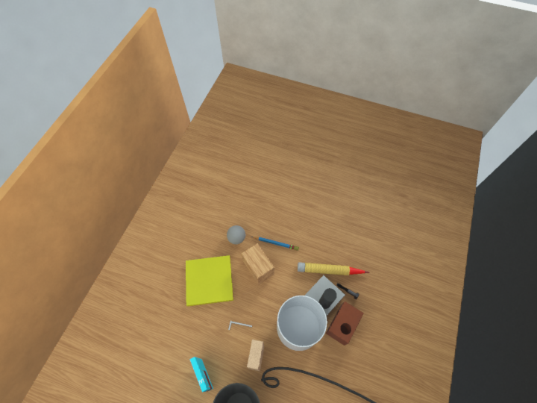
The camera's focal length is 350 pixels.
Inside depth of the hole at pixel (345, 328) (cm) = 3.2
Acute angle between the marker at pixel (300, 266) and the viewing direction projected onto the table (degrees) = 85
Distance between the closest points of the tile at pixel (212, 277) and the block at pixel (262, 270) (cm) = 2.6
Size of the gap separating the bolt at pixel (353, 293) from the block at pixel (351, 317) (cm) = 2.4
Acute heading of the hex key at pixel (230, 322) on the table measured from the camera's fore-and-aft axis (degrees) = 78
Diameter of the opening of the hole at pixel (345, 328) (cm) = 2.0
